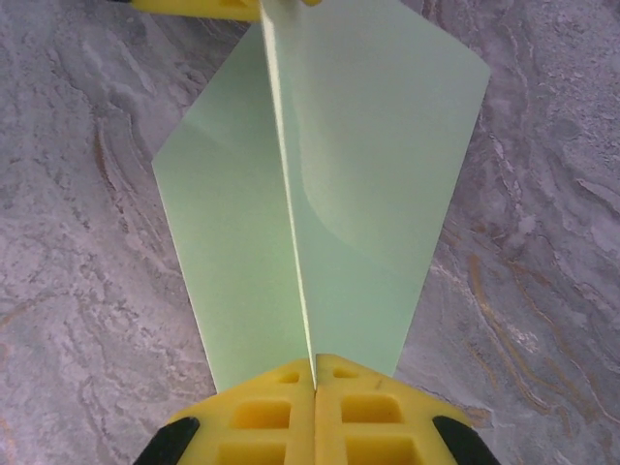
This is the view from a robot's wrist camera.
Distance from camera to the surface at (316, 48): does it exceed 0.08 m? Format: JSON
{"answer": true}
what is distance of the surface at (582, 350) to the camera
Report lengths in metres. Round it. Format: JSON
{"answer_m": 0.12}
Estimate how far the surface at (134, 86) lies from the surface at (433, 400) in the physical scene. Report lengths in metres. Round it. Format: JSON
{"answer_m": 0.14}
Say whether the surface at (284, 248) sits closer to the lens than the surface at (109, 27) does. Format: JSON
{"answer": true}
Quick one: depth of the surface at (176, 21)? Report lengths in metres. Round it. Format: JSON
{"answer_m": 0.15}
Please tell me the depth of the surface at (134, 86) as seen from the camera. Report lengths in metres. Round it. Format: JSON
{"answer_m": 0.13}
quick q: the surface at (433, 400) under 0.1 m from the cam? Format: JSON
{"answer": true}
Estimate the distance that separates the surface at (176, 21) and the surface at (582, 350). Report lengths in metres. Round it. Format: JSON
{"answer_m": 0.19}
